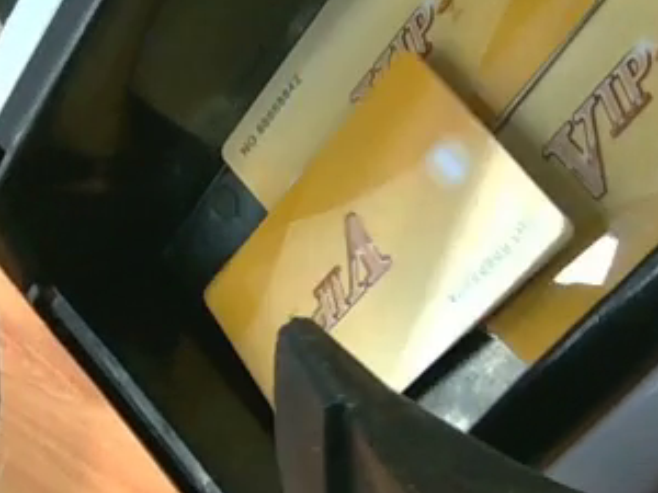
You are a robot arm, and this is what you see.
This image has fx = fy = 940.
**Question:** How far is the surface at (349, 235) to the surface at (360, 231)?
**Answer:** 0.003 meters

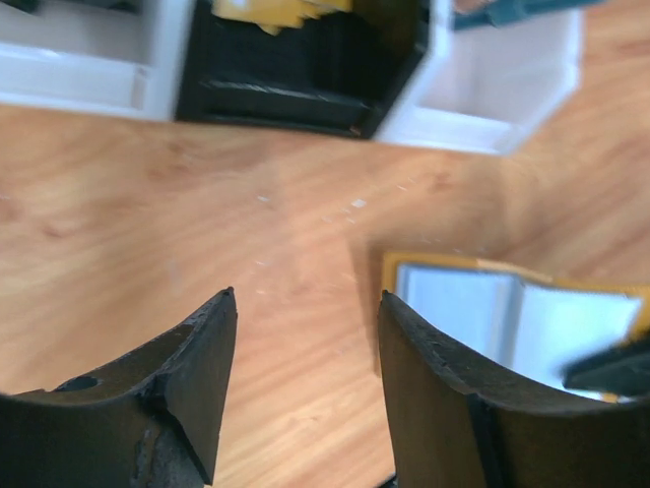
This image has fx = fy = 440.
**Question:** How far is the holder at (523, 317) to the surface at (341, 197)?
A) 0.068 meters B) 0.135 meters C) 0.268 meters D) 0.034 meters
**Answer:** B) 0.135 meters

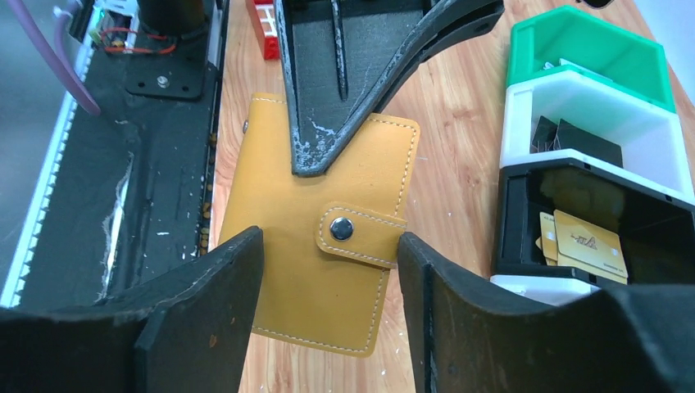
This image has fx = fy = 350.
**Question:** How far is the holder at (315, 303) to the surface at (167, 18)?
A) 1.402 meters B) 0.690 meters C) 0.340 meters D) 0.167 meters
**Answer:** C) 0.340 meters

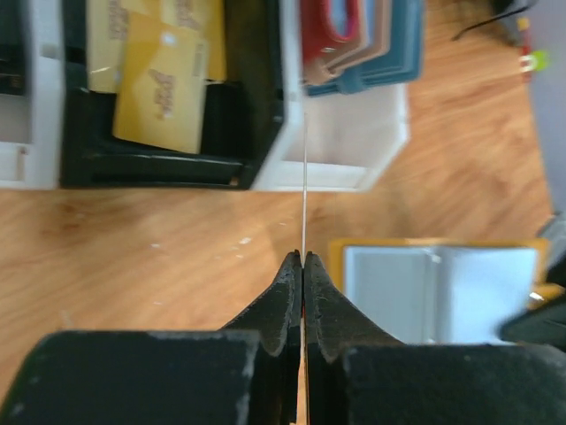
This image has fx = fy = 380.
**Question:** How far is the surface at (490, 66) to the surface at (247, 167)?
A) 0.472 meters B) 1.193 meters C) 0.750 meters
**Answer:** A) 0.472 meters

